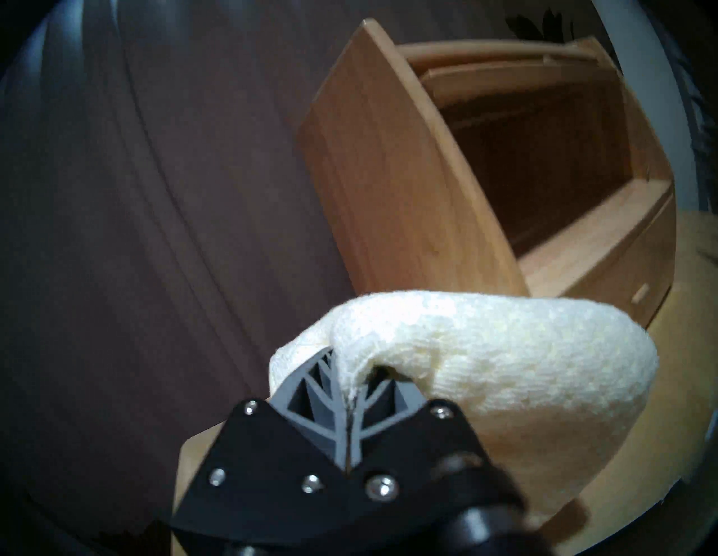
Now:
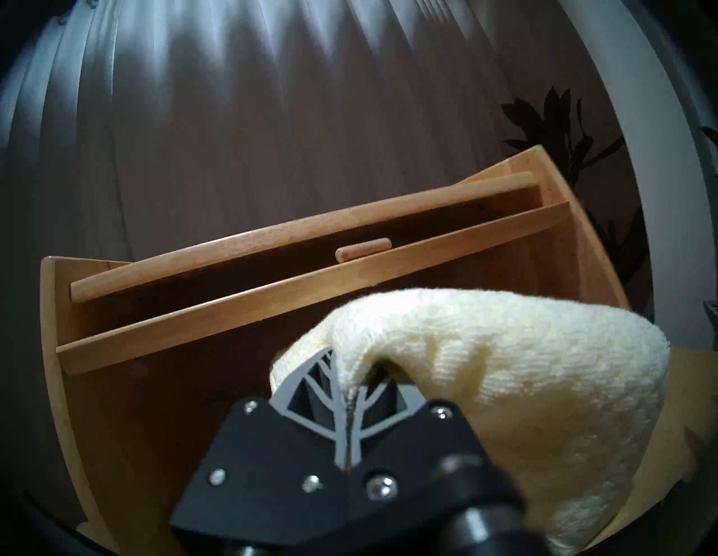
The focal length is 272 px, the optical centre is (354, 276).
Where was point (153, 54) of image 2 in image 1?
out of view
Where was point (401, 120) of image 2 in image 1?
[414, 26]
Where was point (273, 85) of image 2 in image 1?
out of view
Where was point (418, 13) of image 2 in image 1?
out of view
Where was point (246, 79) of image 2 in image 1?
out of view
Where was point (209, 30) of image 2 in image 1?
out of view
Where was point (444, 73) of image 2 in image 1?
out of view
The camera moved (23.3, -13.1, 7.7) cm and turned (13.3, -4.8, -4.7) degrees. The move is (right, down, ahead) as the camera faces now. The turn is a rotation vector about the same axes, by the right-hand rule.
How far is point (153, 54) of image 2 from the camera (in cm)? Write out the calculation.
In image 1: out of view, so can't triangulate
Depth by eye ≈ 89.1 cm
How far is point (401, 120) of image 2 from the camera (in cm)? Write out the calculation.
In image 1: (414, 26)
Lens distortion: too large to triangulate
Depth by eye ≈ 113.9 cm
